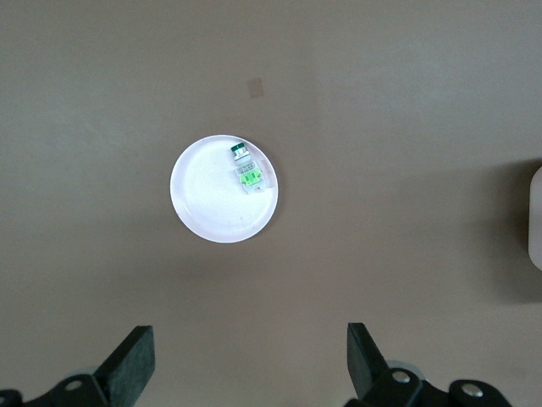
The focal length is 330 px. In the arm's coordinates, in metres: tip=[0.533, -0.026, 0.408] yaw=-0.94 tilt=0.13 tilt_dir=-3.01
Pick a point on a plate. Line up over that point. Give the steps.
Plate: at (212, 201)
Spot straight below the gripper: (282, 194)
Gap right in the image ≈ -0.124 m
Gap up in the image ≈ -0.010 m
Image right, in the arm's axes = (cos(yaw), sin(yaw)) = (cos(-0.94), sin(-0.94)) = (0.590, -0.808)
Image up, in the arm's axes = (-sin(yaw), cos(yaw)) = (0.808, 0.590)
Move = gap right * image right + gap up * image up = -0.124 * (0.590, -0.808) + (-0.010) * (0.808, 0.590) = (-0.081, 0.094) m
New position = tip + move = (0.533, -0.026) + (-0.081, 0.094) = (0.452, 0.068) m
Distance to move = sqrt((-0.081)^2 + 0.094^2) = 0.124 m
Lined up already (within 0.02 m)? 0.124 >= 0.02, so no
